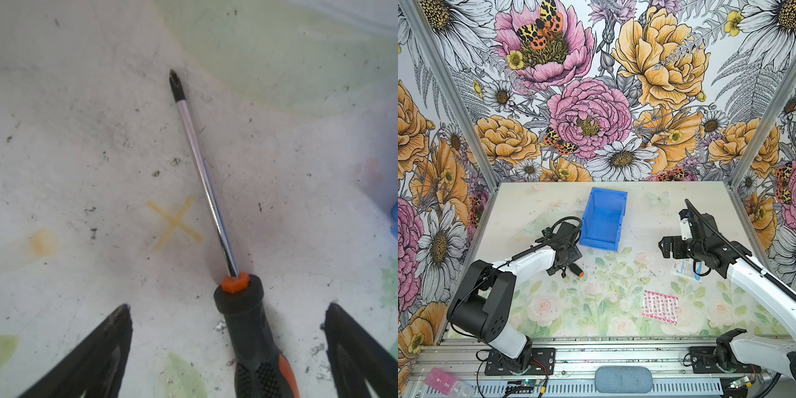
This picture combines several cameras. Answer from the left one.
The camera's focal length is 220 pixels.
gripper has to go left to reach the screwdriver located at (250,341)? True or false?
false
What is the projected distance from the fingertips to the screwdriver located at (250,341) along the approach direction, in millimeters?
9 mm
